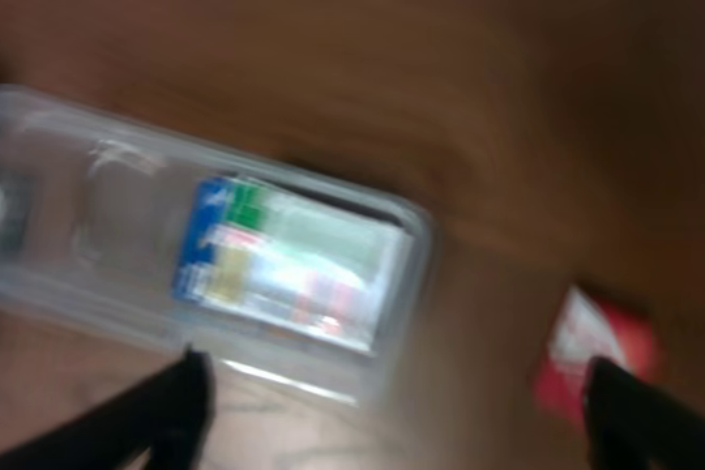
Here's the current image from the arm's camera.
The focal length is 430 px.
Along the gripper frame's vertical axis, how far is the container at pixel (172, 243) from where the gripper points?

down 9.1 cm

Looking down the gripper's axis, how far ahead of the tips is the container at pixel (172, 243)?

26.0 cm

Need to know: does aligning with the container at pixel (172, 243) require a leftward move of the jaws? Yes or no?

yes

